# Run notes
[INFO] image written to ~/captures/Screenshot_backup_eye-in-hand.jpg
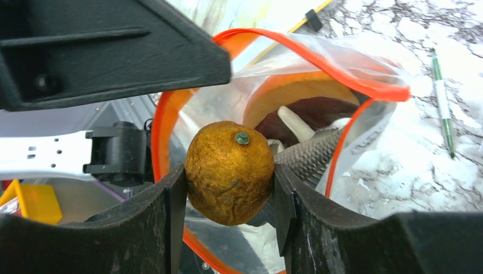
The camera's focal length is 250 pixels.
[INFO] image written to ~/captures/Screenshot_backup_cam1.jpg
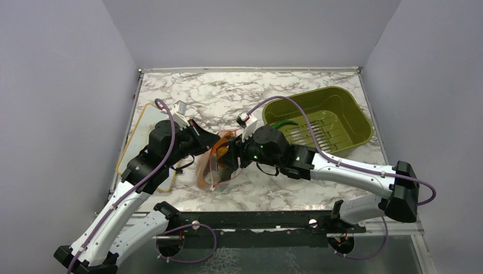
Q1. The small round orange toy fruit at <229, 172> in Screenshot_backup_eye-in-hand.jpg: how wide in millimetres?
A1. Looks like 45 millimeters.

